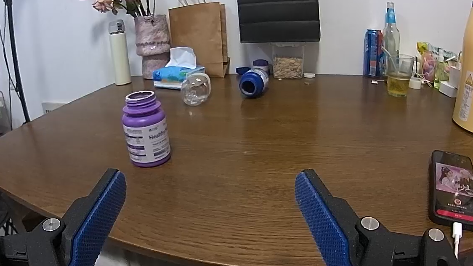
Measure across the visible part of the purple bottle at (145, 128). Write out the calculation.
Actual size ≈ 6.0 cm
Edges: (124, 133), (166, 124)
Size in pixels = √((166 − 124)² + (133 − 124)²) = 43 px
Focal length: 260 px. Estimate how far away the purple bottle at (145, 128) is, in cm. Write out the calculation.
Distance from the camera = focal length × actual size ÷ size in pixels = 260 × 6.0 ÷ 43 = 36.3 cm
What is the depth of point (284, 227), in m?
0.221
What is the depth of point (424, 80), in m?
0.636
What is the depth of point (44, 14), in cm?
114.4
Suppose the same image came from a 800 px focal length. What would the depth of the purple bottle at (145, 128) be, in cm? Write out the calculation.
Distance from the camera = focal length × actual size ÷ size in pixels = 800 × 6.0 ÷ 43 = 111.6 cm
